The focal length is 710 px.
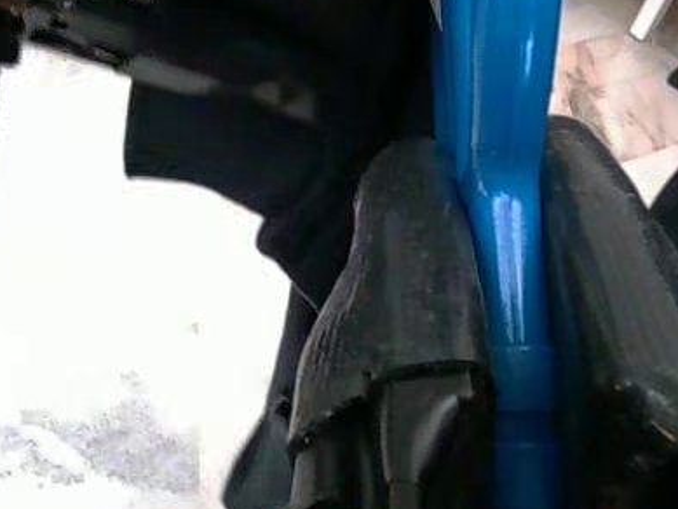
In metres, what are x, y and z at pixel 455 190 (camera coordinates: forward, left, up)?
(0.075, -0.012, 0.007)

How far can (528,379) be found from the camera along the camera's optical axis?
0.07 meters

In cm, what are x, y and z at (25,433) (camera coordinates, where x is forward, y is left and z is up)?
(87.7, 36.8, -20.9)

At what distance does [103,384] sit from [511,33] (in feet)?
3.04

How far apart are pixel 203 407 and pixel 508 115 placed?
0.89m

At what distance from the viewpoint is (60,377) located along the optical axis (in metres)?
0.92

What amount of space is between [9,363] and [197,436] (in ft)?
0.83

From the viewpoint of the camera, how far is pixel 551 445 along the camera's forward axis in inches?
2.57

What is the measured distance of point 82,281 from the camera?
100.1 cm

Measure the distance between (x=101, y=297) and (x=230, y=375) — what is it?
0.21 m

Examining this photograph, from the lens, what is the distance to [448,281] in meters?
0.06

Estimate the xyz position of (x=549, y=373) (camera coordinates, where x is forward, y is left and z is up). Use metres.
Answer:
(0.065, -0.020, -0.011)

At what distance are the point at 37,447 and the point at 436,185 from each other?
0.90 m

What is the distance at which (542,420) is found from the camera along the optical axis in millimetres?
65

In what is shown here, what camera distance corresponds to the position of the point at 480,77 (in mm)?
67

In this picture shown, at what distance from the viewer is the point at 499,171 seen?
7.0cm

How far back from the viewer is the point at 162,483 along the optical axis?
0.86 metres
